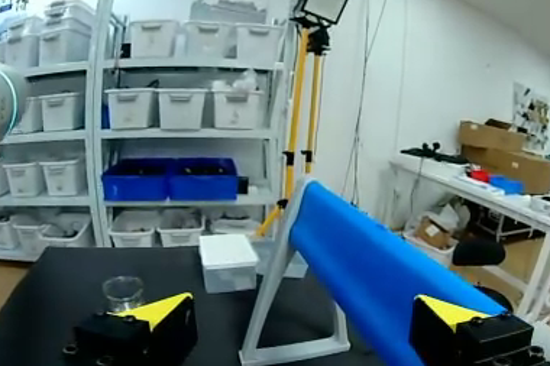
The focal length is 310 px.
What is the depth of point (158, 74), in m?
1.883
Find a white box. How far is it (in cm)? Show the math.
Position in the image: (227, 255)
Opposite edges: (202, 265), (257, 262)
Size in pixels = sqrt((257 - 202)^2 + (265 - 262)^2) = 55 px
True size: about 10.3 cm
Depth = focal length * true size / size in pixels = 310 * 10.3 / 55 = 58.1 cm
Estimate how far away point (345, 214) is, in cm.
24.8
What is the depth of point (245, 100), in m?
1.663
